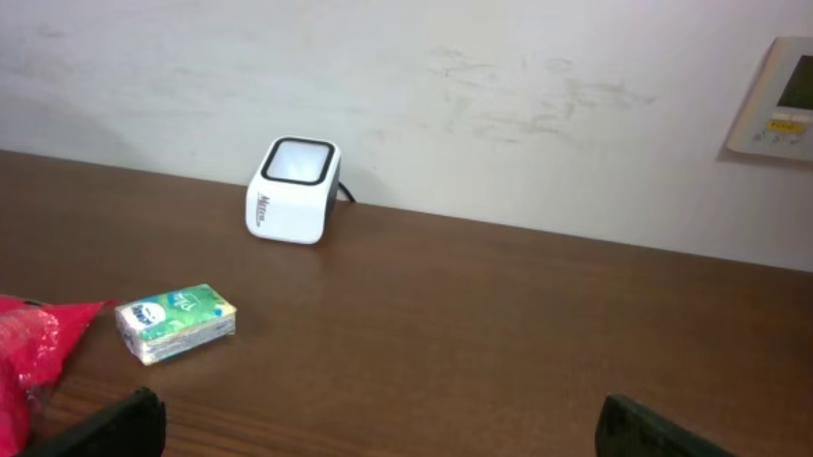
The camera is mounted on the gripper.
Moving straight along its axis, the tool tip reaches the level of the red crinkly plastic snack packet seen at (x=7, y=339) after 6.2in.
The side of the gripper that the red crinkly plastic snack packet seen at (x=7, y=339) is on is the left.
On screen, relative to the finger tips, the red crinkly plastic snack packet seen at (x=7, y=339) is higher.
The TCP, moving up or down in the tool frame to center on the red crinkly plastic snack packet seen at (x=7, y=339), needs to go 3.8in down.
